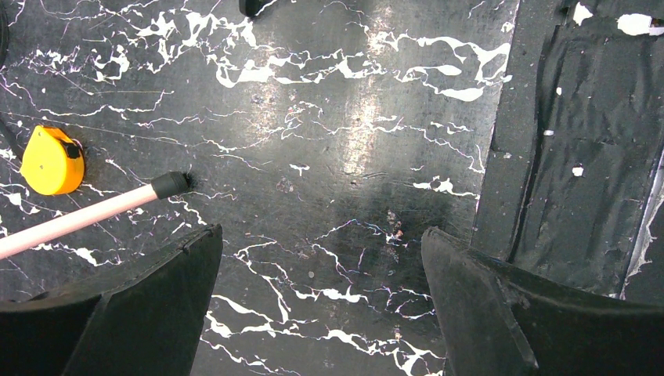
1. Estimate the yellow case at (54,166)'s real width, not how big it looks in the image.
5.8 cm
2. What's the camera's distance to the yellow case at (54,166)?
31.2 cm
